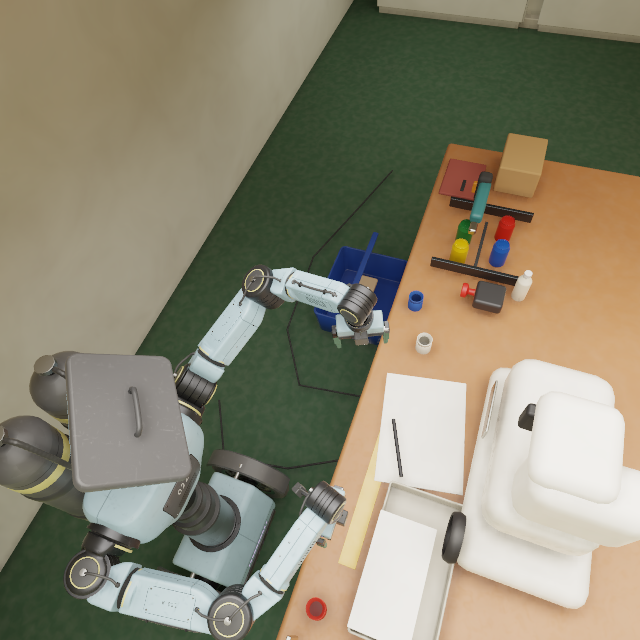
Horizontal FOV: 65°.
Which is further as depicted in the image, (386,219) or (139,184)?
(386,219)

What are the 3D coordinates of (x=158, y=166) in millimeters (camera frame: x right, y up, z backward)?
(-783, 744, -2439)

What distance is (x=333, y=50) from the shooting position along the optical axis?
13.242ft

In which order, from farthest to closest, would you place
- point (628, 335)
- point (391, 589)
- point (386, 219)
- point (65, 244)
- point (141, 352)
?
point (386, 219), point (141, 352), point (65, 244), point (628, 335), point (391, 589)

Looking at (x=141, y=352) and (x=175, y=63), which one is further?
(x=141, y=352)

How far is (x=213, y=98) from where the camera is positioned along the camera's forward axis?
8.979 feet

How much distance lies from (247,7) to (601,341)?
2535 mm

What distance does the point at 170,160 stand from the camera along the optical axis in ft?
8.258

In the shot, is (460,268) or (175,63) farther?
(175,63)

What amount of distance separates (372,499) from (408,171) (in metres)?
2.349

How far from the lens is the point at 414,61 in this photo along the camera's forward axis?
3.881 m

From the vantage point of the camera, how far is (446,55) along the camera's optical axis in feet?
12.773

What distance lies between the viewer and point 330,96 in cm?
372.2

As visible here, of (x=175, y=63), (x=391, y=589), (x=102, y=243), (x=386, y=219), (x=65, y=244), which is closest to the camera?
(x=391, y=589)

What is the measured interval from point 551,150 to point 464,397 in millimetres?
2358

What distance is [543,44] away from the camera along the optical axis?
3881 mm

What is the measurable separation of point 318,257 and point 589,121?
2.112 m

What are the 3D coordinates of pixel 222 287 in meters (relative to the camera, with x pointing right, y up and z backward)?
(-0.554, 0.185, -2.859)

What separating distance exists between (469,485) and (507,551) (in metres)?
0.189

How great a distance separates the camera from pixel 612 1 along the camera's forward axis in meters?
3.642

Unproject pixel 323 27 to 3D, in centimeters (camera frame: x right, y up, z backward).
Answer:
(2.7, 229.0, -394.0)

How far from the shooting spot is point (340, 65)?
3.921 m

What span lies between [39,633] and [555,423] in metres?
2.142
